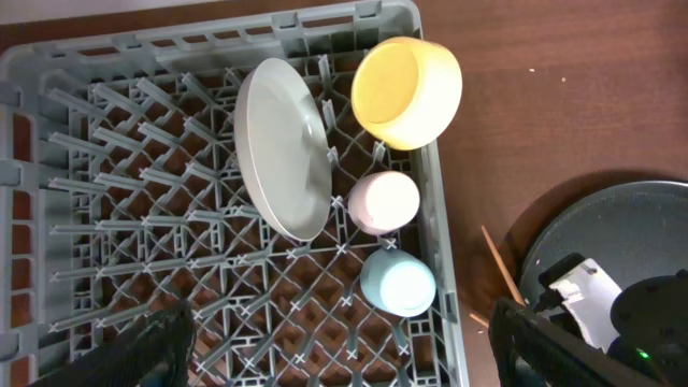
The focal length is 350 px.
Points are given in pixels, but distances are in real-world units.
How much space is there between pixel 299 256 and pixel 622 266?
408 mm

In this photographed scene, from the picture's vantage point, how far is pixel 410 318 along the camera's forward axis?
435mm

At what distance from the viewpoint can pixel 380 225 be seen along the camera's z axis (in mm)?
361

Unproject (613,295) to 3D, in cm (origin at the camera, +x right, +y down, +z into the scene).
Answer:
(22.7, 8.5, 29.2)

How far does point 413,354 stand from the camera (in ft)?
1.423

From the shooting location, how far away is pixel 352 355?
36.7 cm

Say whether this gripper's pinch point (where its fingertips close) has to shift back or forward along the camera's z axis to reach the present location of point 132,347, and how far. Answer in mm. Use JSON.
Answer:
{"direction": "back", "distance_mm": 26}

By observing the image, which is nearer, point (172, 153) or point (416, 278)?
point (416, 278)

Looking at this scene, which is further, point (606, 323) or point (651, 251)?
point (651, 251)

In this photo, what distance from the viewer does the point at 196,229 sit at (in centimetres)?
46.3

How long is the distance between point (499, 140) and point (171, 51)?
436mm

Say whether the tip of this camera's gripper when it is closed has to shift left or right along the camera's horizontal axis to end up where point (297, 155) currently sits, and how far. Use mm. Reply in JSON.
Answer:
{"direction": "left", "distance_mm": 54}

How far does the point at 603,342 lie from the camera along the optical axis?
284 millimetres

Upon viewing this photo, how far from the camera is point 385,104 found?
34.9 centimetres

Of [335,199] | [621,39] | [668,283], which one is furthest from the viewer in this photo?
[621,39]

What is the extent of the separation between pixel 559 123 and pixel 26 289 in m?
0.689

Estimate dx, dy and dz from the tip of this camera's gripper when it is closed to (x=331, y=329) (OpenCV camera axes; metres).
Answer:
(-0.016, 0.138, 0.348)

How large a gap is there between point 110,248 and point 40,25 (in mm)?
360

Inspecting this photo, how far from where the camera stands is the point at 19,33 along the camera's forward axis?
1.693 feet

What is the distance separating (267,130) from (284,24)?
148 mm

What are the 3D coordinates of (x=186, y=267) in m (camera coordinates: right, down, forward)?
(-0.203, 0.094, 0.446)

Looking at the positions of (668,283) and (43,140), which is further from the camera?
(43,140)

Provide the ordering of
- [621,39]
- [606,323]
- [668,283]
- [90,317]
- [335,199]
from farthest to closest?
[621,39]
[90,317]
[335,199]
[606,323]
[668,283]

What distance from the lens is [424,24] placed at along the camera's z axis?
0.486 metres

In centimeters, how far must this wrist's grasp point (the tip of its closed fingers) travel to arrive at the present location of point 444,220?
28.2

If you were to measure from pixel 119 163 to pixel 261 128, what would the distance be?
0.258 m

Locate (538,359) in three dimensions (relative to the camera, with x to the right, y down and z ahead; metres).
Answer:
(0.041, 0.035, 0.074)
